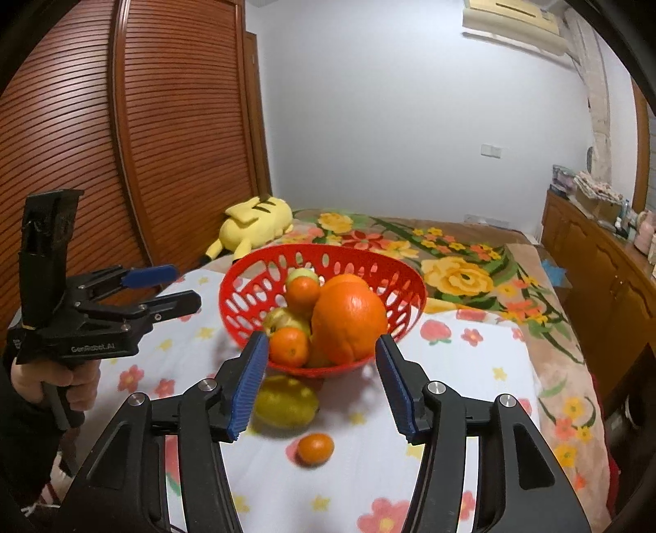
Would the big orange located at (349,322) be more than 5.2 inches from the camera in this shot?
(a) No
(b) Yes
b
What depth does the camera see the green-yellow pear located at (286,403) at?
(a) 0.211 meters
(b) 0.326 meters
a
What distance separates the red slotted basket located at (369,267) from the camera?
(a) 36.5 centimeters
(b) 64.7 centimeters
a
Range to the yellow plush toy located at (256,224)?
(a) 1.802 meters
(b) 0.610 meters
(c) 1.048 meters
c
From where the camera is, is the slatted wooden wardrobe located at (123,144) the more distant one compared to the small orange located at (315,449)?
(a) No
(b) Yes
b
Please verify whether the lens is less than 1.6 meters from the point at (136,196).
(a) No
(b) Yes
b
